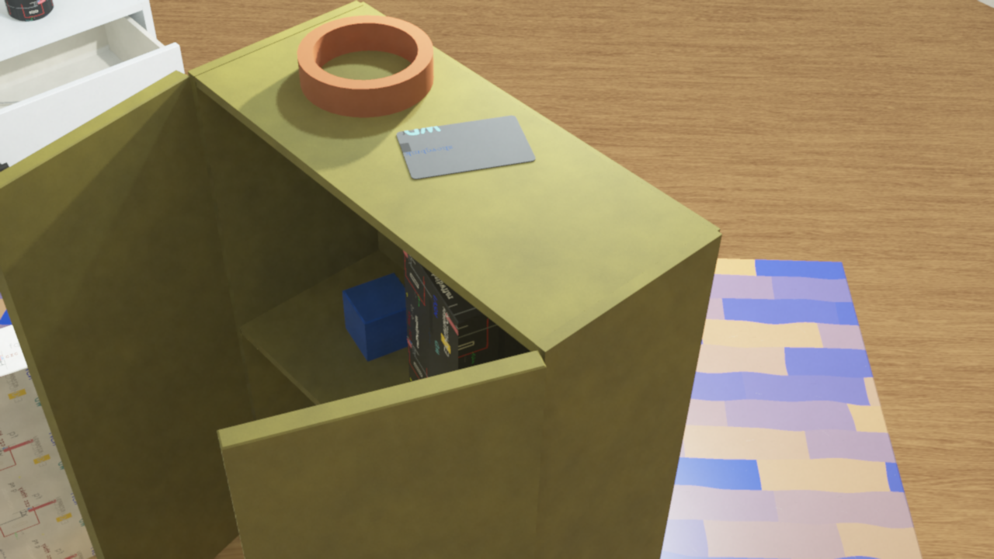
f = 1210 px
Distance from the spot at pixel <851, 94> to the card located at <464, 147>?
Measured in 3D, the distance from the card located at <464, 147> to the spot at pixel <851, 94> is 268.4 cm.
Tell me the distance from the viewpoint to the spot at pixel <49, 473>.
From where the picture was taken, the spot at pixel <49, 473> is about 110.3 cm away.
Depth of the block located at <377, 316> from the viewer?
The picture puts the block located at <377, 316> at a depth of 100.8 cm.
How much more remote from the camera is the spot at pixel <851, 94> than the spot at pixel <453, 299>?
The additional distance from the camera to the spot at pixel <851, 94>, beyond the spot at pixel <453, 299>, is 243.9 cm.
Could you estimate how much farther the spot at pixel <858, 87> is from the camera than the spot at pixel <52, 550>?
Behind the spot at pixel <52, 550>, at a greater camera distance, sits the spot at pixel <858, 87>, by 214.7 cm.
